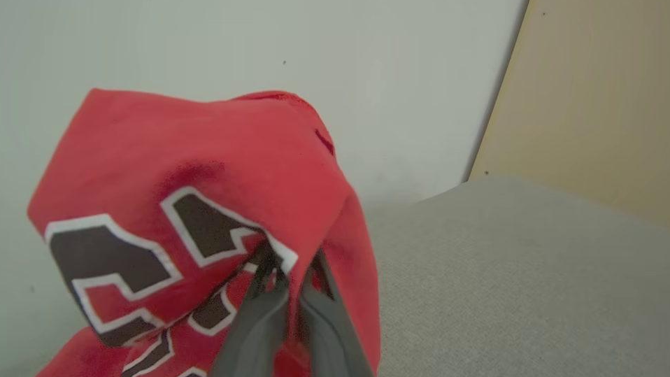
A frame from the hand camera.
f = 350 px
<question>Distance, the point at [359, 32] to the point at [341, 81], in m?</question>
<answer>0.078 m.</answer>
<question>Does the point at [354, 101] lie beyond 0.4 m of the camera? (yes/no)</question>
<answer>Yes.</answer>
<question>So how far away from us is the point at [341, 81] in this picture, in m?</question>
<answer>0.595 m.</answer>
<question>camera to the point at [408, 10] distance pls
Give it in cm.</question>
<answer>63.3 cm.</answer>
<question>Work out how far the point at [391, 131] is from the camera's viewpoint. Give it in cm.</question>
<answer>72.9 cm.</answer>
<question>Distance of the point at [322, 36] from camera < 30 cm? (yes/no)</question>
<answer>No.</answer>
